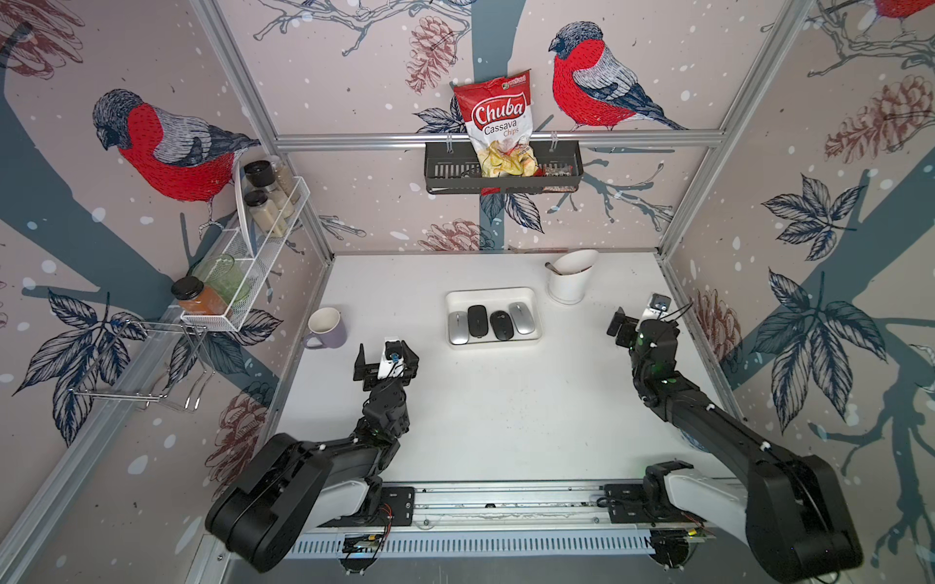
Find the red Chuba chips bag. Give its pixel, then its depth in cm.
(504, 148), 86.7 cm
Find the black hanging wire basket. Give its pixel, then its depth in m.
(451, 168), 0.950 m
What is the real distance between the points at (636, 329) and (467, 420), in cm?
44.8
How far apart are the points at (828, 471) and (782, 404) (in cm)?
47.6
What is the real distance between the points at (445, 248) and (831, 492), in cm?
106.6
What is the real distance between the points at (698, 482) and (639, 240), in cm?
84.1
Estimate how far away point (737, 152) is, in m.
0.941
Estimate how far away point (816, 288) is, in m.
0.715
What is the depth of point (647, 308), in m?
0.745
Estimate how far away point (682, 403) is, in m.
0.581
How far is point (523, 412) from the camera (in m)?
0.873
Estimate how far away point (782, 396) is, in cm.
80.6
